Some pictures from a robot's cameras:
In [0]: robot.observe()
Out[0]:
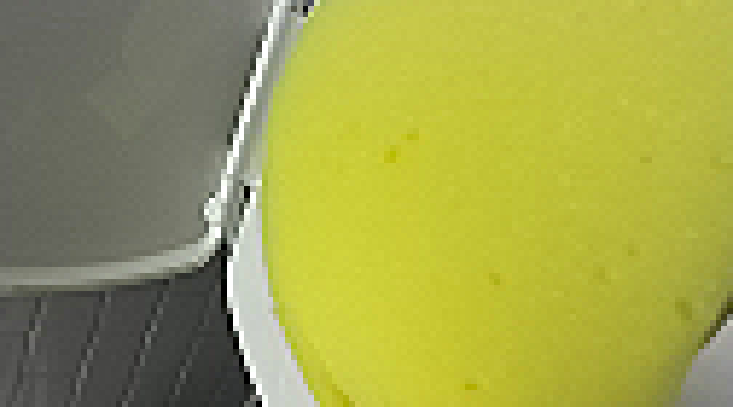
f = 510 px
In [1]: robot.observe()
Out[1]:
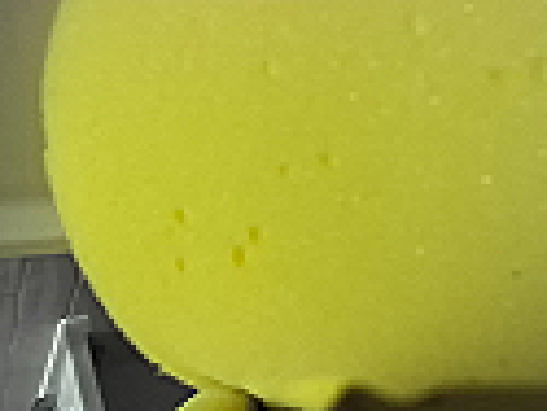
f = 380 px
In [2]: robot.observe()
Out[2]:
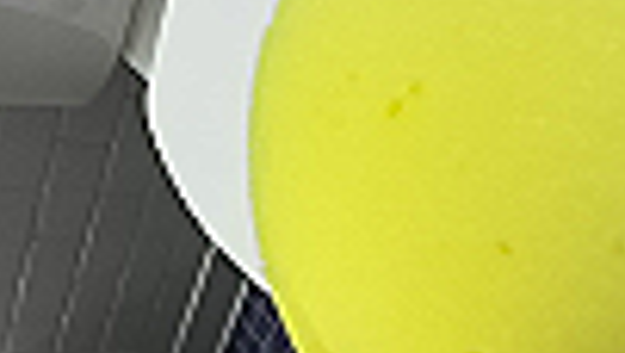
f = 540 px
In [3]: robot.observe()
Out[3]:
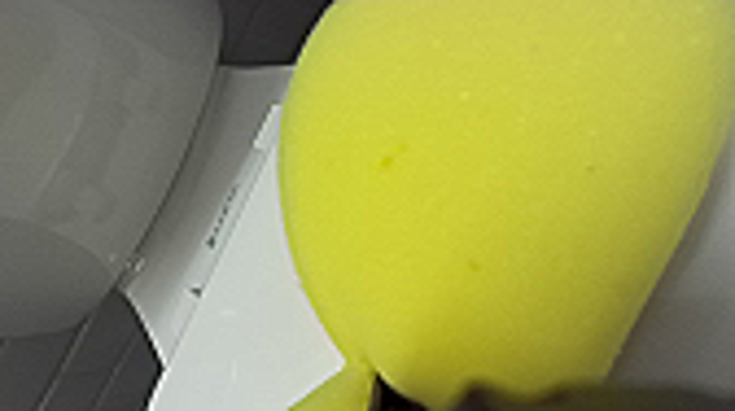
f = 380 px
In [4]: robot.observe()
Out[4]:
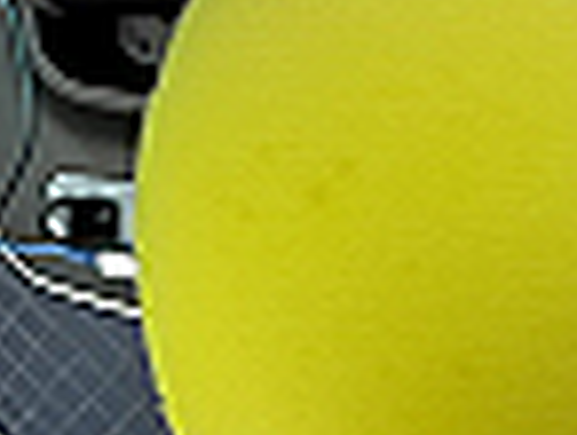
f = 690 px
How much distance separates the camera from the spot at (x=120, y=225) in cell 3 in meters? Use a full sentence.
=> The distance between the camera and the spot at (x=120, y=225) in cell 3 comes out to 0.295 m.
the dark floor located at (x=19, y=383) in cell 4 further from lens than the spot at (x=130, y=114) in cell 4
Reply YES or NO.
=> YES
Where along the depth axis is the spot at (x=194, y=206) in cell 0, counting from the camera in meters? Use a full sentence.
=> From where the picture was taken, the spot at (x=194, y=206) in cell 0 is about 0.391 m away.
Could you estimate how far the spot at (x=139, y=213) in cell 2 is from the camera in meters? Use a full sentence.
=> The estimated depth of the spot at (x=139, y=213) in cell 2 from the camera is 0.905 m.
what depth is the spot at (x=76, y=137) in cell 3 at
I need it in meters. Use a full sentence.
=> The camera is separated from the spot at (x=76, y=137) in cell 3 by 0.263 m.
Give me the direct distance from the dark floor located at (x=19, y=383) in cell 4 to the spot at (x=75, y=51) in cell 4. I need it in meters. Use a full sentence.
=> The Euclidean distance from the dark floor located at (x=19, y=383) in cell 4 to the spot at (x=75, y=51) in cell 4 measures 0.687 m.
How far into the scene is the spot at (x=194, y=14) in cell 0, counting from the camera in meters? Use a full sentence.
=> The distance from the camera to the spot at (x=194, y=14) in cell 0 is 0.360 m.
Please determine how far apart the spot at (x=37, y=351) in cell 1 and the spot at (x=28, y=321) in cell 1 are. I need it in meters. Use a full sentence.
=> The vector from the spot at (x=37, y=351) in cell 1 to the spot at (x=28, y=321) in cell 1 has a length of 0.099 m.
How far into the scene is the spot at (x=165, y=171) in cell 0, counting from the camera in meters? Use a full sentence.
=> The distance between the lens and the spot at (x=165, y=171) in cell 0 is 0.379 m.
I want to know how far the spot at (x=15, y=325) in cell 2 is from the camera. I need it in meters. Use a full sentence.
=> The spot at (x=15, y=325) in cell 2 is at a depth of 0.863 m.
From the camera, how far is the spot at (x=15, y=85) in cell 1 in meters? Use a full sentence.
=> The z-distance from the camera to the spot at (x=15, y=85) in cell 1 is 0.116 m.
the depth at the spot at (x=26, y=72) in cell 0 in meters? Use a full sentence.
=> The depth of the spot at (x=26, y=72) in cell 0 is 0.331 m.
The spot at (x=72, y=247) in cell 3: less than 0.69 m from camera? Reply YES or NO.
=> YES
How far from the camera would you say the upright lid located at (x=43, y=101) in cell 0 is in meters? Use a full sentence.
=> The upright lid located at (x=43, y=101) in cell 0 appears at a camera distance of 0.340 m.
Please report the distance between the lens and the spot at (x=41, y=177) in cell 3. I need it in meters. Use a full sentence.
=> Along the camera's viewing axis, the spot at (x=41, y=177) in cell 3 is 0.256 m out.
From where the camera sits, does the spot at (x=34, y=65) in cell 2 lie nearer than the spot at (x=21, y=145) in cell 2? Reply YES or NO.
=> YES
